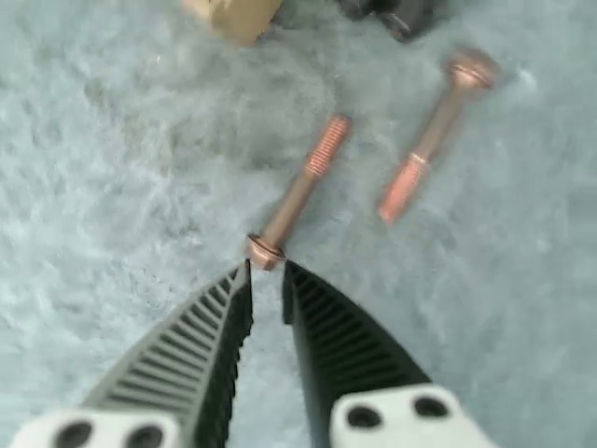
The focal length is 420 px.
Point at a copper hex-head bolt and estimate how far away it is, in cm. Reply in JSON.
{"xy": [473, 70], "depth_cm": 16.4}
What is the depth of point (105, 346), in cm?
20.1
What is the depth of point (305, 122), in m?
0.18
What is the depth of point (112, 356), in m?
0.20
